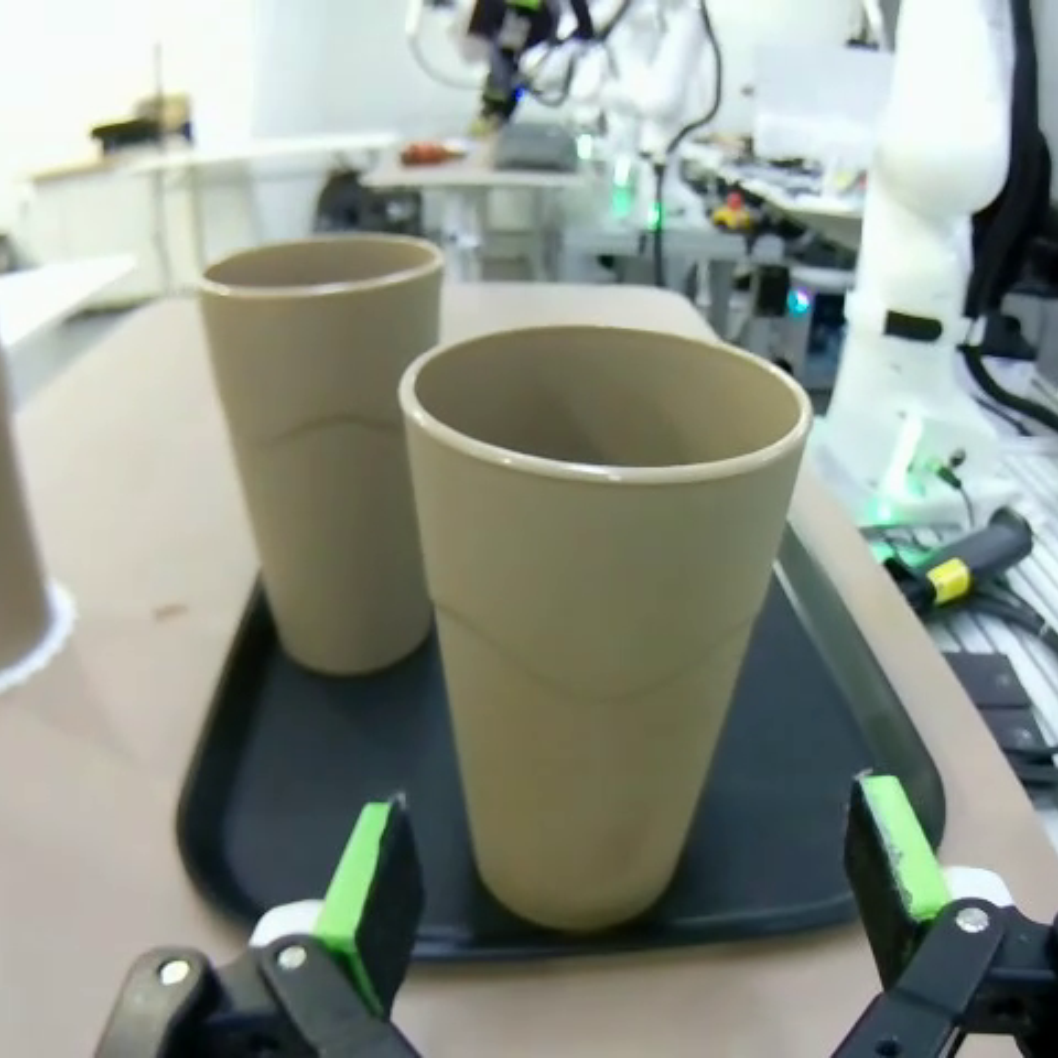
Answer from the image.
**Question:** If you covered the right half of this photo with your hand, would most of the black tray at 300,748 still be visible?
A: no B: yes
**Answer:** B: yes

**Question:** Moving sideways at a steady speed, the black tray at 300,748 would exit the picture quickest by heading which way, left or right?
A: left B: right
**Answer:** A: left

